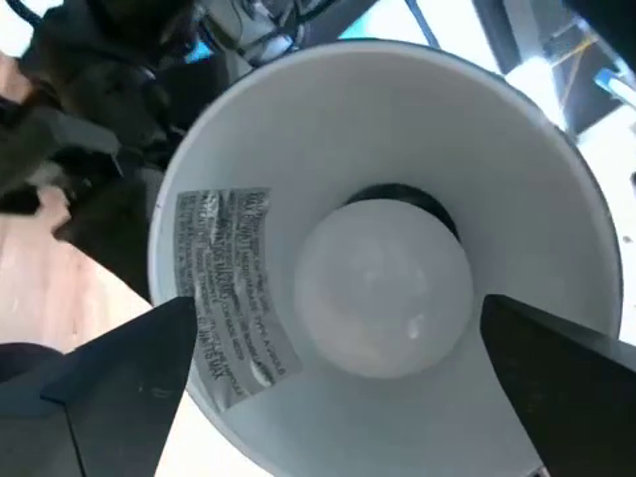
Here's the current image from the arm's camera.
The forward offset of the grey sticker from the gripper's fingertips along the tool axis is 2.6 cm.
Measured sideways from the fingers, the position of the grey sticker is 3.8 cm to the left.
